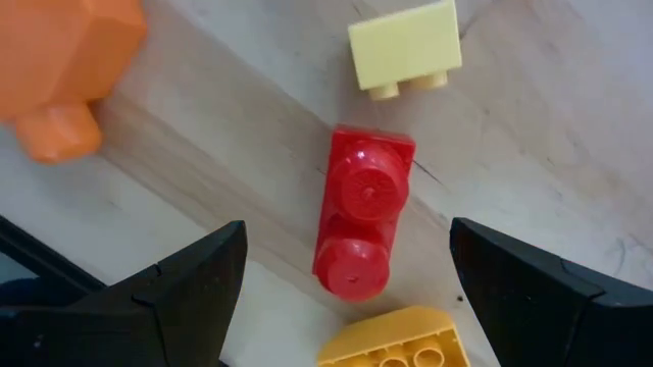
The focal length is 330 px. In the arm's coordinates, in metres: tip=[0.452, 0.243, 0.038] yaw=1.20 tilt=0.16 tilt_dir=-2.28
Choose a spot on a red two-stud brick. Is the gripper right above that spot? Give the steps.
Red two-stud brick: pixel (362, 214)
Going straight down, the gripper lands at: (359, 229)
Gap right in the image ≈ 0.002 m
Gap up in the image ≈ 0.006 m
Image right, in the arm's axes = (cos(yaw), sin(yaw)) = (cos(1.20), sin(1.20)) = (0.362, 0.932)
Image up, in the arm's axes = (-sin(yaw), cos(yaw)) = (-0.932, 0.362)
Move = gap right × image right + gap up × image up = 0.002 × (0.362, 0.932) + 0.006 × (-0.932, 0.362) = (-0.005, 0.004) m
Goal = tip + move = (0.452, 0.243) + (-0.005, 0.004) = (0.447, 0.247) m
Distance to move = √((-0.005)² + 0.004²) = 0.006 m
Lined up (within 0.02 m)? 0.006 < 0.02, so yes
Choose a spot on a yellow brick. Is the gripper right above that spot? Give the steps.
Yellow brick: pixel (403, 46)
Going straight down, the gripper lands at: (359, 229)
Gap right in the image ≈ 0.011 m
Gap up in the image ≈ 0.059 m
Image right, in the arm's axes = (cos(yaw), sin(yaw)) = (cos(1.20), sin(1.20)) = (0.362, 0.932)
Image up, in the arm's axes = (-sin(yaw), cos(yaw)) = (-0.932, 0.362)
Move = gap right × image right + gap up × image up = 0.011 × (0.362, 0.932) + 0.059 × (-0.932, 0.362) = (-0.051, 0.032) m
Goal = tip + move = (0.452, 0.243) + (-0.051, 0.032) = (0.401, 0.275) m
Distance to move = √((-0.051)² + 0.032²) = 0.060 m
Lined up (within 0.02 m)? 0.060 ≥ 0.02, so no
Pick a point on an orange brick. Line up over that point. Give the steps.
Orange brick: pixel (61, 61)
Going straight down, the gripper lands at: (359, 229)
Gap right in the image ≈ -0.102 m
Gap up in the image ≈ 0.056 m
Image right, in the arm's axes = (cos(yaw), sin(yaw)) = (cos(1.20), sin(1.20)) = (0.362, 0.932)
Image up, in the arm's axes = (-sin(yaw), cos(yaw)) = (-0.932, 0.362)
Move = gap right × image right + gap up × image up = -0.102 × (0.362, 0.932) + 0.056 × (-0.932, 0.362) = (-0.089, -0.075) m
Goal = tip + move = (0.452, 0.243) + (-0.089, -0.075) = (0.363, 0.168) m
Distance to move = √((-0.089)² + (-0.075)²) = 0.116 m
Already lined up (within 0.02 m)? 0.116 ≥ 0.02, so no
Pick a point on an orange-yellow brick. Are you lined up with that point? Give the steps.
Orange-yellow brick: pixel (393, 342)
Going straight down, the gripper lands at: (359, 229)
Gap right in the image ≈ 0.016 m
Gap up in the image ≈ -0.058 m
Image right, in the arm's axes = (cos(yaw), sin(yaw)) = (cos(1.20), sin(1.20)) = (0.362, 0.932)
Image up, in the arm's axes = (-sin(yaw), cos(yaw)) = (-0.932, 0.362)
Move = gap right × image right + gap up × image up = 0.016 × (0.362, 0.932) + (-0.058) × (-0.932, 0.362) = (0.060, -0.006) m
Goal = tip + move = (0.452, 0.243) + (0.060, -0.006) = (0.512, 0.237) m
Distance to move = √(0.060² + (-0.006)²) = 0.060 m
Lined up (within 0.02 m)? 0.060 ≥ 0.02, so no
